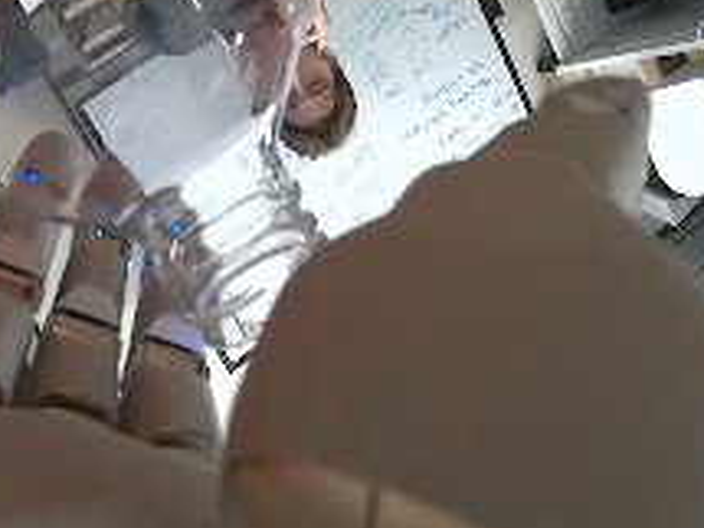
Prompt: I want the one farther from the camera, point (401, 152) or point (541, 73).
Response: point (541, 73)

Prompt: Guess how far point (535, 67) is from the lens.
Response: about 2.53 m

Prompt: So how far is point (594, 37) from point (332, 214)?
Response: about 1.02 m

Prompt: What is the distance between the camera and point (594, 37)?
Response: about 2.45 m

